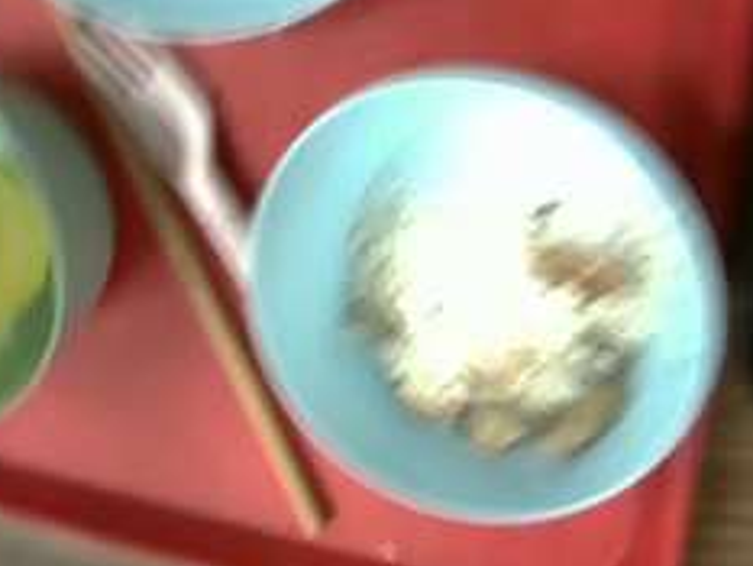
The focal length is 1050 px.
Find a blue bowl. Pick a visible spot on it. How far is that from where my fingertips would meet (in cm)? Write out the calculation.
Where the fingertips would meet: pixel (404, 522), depth: about 9.5 cm
Blue bowl: pixel (441, 124), depth: about 28.0 cm
Ahead = object depth - fingertip depth = 28.0 - 9.5 = 18.5 cm
Right of the fingertips: about 0.9 cm
Down from the fingertips: about -3.8 cm
Straight-line distance = sqrt(ahead^2 + right^2 + down^2) = sqrt(18.5^2 + 0.9^2 + (-3.8)^2) = 18.9 cm
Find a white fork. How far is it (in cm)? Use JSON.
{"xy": [134, 69], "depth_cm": 32.6}
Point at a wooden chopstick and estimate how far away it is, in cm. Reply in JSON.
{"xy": [298, 483], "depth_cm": 34.7}
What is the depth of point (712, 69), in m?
0.269
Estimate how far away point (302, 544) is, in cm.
35.7
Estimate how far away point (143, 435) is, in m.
0.369
